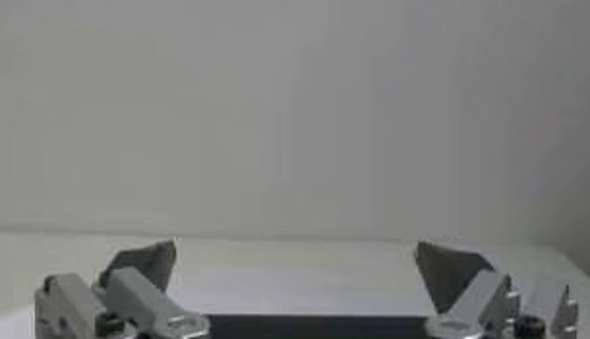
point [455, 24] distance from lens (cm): 59.3
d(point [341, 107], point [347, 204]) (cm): 9.7
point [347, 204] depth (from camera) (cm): 63.8
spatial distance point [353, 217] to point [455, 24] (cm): 21.2
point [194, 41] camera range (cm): 60.1
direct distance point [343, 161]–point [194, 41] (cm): 18.6
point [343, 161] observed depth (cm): 62.7
